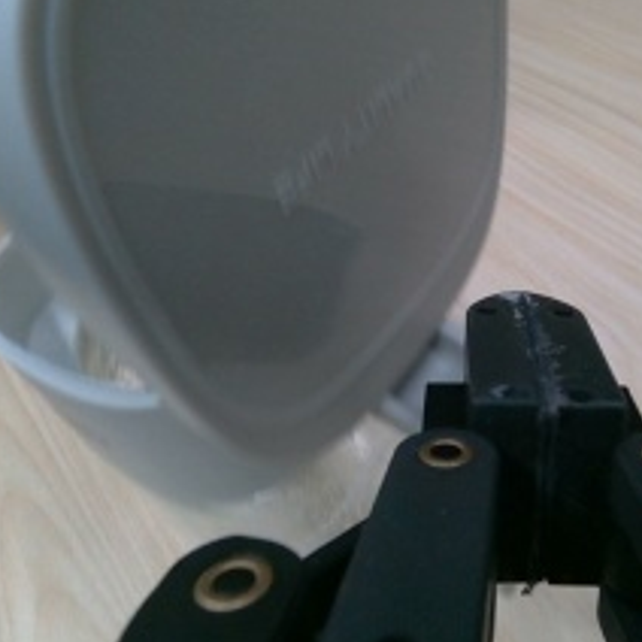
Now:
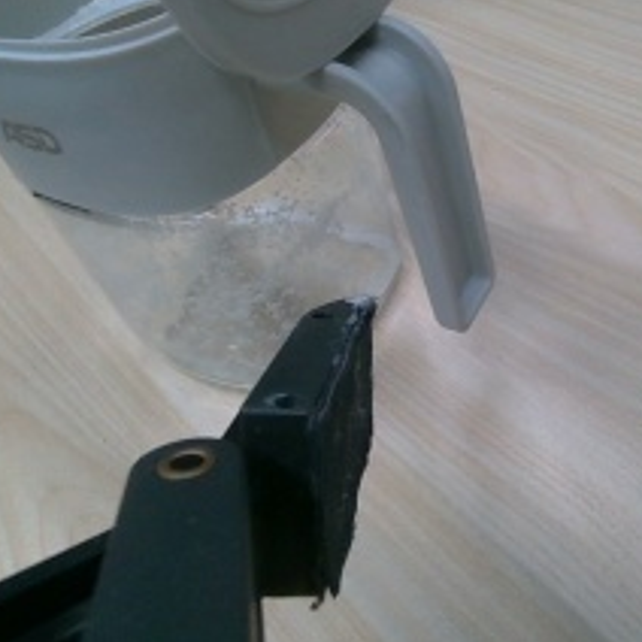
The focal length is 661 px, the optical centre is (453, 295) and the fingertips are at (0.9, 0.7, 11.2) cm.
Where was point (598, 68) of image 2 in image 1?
out of view
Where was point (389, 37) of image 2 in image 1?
[444, 342]
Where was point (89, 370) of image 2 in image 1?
[130, 545]
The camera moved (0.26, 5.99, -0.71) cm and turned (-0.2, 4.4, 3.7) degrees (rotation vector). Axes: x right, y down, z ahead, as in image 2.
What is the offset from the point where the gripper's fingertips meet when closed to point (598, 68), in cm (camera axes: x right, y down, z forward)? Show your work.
In image 1: out of view, so can't triangulate
Depth by eye ~ 28.6 cm
Right of the camera = (x - centre x) * depth / focal length = (598 - 453) * 28.6 / 661 = 6.3 cm
Down from the camera = (y - centre y) * depth / focal length = (68 - 295) * 28.6 / 661 = -9.8 cm
Offset = (right, down, depth) - fingertips = (6.3, -9.8, 28.6) - (0.9, 0.7, 11.2) = (5.4, -10.5, 17.4) cm
Would the fingertips close on that exact spot? no
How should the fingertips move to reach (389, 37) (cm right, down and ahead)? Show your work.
In image 1: (444, 342)
Lens distortion: small
With the camera's turn undone = (444, 342) rotated by (0.2, -4.4, -3.7) degrees = (396, 342)
Parallax in y = 342 - 37 = 305 px
Pixels from centre = 342 - 295 = 47 px
Depth = (focal length * move down - pixels from centre * move ahead) / parallax = (661 * 5.99 - 47 * (-0.71)) / 305 = (3959.39 - (-33.37)) / 305 = 3992.76 / 305 = 13.1 cm
Right of the camera = (x - centre x) * depth / focal length = (389 - 453) * 13.1 / 661 = -1.3 cm
Down from the camera = (y - centre y) * depth / focal length = (37 - 295) * 13.1 / 661 = -5.1 cm
Offset = (right, down, depth) - fingertips = (-1.3, -5.1, 13.1) - (0.9, 0.7, 11.2) = (-2.2, -5.8, 1.9) cm
Would the fingertips close on that exact spot? no
